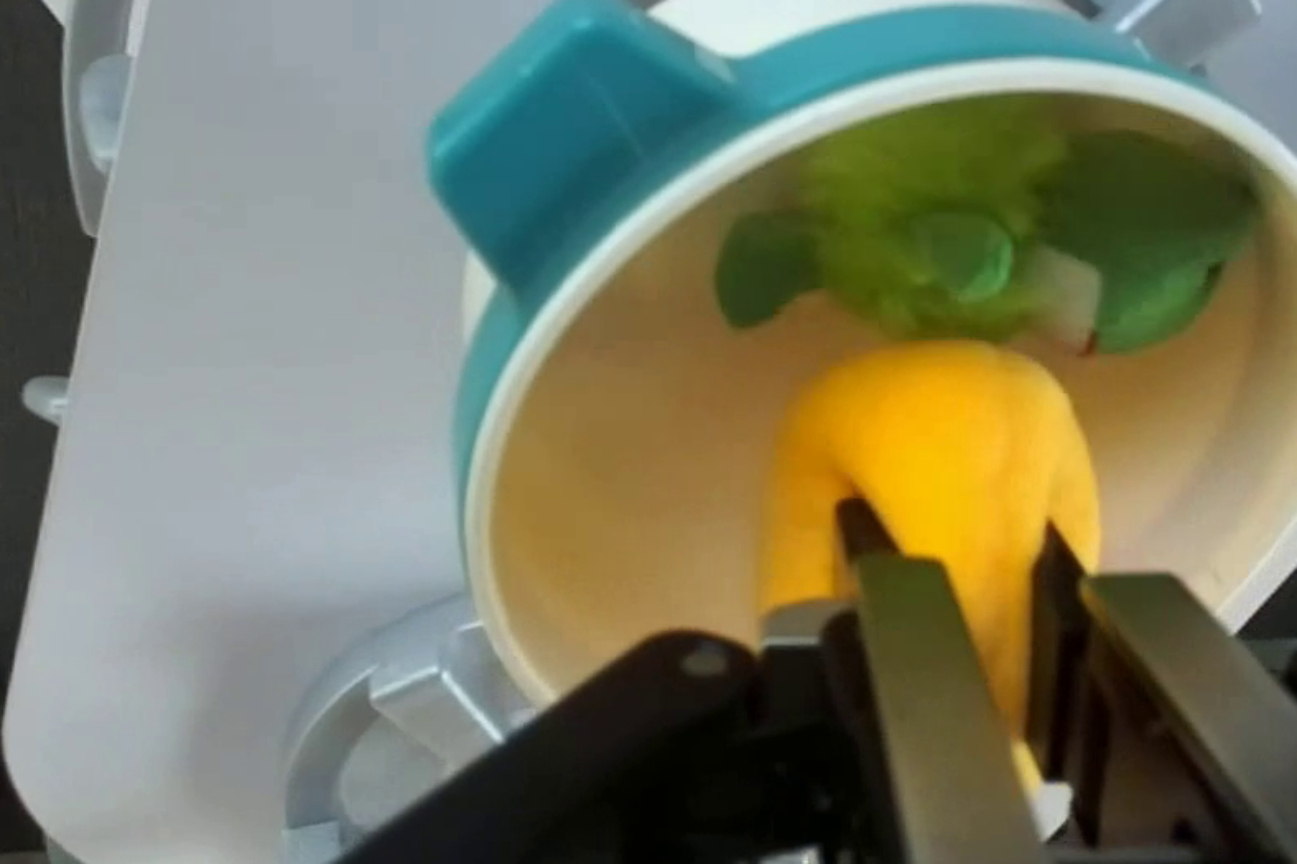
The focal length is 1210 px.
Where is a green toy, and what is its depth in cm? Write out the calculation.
Position in the image: (988, 222)
Opposite edges: (788, 206), (1247, 234)
Size in pixels = √((1247 - 788)² + (234 - 206)²) = 460 px
Physical size ≈ 5.8 cm
Distance from the camera = focal length × physical size / size in pixels = 1210 × 5.8 / 460 = 15.3 cm
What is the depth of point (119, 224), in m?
0.20
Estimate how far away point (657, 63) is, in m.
0.12
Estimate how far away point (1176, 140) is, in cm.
14.6
